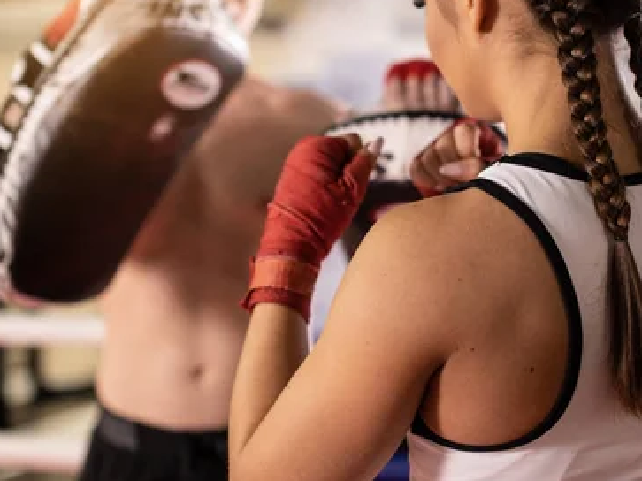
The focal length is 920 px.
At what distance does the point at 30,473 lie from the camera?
3454mm

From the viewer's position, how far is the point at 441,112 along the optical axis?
1.23m

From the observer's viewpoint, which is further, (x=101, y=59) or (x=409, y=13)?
(x=409, y=13)

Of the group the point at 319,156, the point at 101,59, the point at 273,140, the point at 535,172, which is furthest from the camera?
the point at 273,140

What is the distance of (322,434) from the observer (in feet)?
2.30

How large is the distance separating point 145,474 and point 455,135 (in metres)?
0.77

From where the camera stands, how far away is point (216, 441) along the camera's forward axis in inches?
58.8

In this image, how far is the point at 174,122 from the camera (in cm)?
135

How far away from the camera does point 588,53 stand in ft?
2.30

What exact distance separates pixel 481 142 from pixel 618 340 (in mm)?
434

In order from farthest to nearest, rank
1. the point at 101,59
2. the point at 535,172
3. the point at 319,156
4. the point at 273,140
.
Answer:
the point at 273,140 → the point at 101,59 → the point at 319,156 → the point at 535,172

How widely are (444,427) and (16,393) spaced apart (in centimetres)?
470

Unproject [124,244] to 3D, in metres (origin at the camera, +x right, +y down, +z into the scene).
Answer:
(-0.30, 0.01, 1.44)

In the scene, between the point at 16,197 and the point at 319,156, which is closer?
the point at 319,156

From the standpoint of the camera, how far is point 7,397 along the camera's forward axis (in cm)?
492

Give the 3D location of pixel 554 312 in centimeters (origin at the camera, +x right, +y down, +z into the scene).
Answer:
(17, 5, 66)

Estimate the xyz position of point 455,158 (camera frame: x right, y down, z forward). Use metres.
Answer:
(0.16, -0.10, 1.07)

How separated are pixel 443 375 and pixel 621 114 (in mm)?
265

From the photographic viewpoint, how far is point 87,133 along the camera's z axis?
131 centimetres

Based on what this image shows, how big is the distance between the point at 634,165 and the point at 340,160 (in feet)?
0.94

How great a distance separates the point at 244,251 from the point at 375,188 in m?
0.40

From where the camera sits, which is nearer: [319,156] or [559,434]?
[559,434]

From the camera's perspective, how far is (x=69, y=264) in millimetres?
1397
